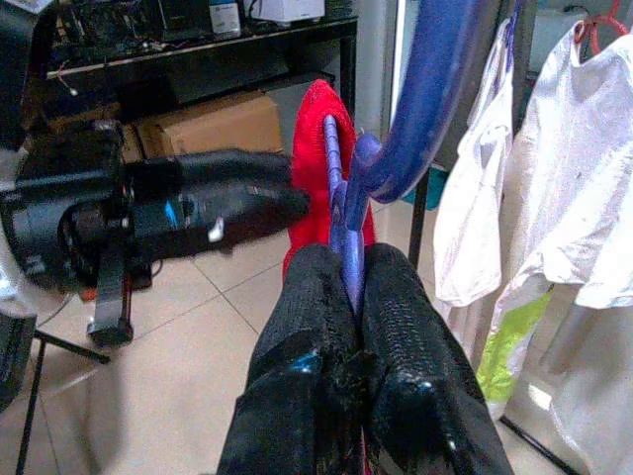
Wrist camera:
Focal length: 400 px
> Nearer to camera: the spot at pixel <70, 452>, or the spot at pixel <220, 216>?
the spot at pixel <220, 216>
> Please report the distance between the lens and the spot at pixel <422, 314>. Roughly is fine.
67 millimeters
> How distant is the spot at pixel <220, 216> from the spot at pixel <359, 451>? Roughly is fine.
98 millimeters
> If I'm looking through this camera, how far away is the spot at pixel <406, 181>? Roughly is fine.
59 millimeters
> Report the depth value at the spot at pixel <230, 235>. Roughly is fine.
146 millimeters
